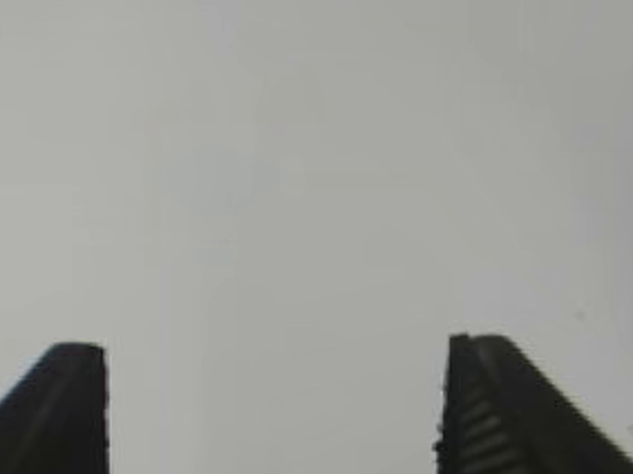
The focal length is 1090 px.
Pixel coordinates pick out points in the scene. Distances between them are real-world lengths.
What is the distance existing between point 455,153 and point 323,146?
0.170ft

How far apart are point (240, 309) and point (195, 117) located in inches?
3.49

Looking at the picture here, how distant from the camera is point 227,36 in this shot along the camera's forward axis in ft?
1.50

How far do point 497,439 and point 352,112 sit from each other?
346 millimetres

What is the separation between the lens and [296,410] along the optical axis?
0.37 metres

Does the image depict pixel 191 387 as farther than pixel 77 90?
No

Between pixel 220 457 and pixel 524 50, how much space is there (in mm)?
216

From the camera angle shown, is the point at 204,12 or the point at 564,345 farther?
the point at 204,12

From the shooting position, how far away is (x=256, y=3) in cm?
46.9

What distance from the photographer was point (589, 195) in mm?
421

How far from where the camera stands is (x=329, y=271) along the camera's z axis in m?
0.40

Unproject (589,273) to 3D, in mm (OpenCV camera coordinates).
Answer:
(99, 13, 403)

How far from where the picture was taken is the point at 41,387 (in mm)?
103

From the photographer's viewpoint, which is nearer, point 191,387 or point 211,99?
point 191,387

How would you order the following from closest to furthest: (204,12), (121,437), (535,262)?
1. (121,437)
2. (535,262)
3. (204,12)

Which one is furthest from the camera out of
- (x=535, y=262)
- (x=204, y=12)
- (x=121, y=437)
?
(x=204, y=12)

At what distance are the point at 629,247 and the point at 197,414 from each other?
170 mm

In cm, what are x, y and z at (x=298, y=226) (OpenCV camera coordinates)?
(-0.7, -0.4, 40.8)

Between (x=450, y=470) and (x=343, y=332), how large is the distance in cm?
26.9

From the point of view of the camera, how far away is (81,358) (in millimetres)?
109

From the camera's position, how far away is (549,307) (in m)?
0.40

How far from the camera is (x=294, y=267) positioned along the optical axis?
39.8 centimetres

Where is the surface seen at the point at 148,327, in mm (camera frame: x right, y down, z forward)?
(-58, 31, 382)
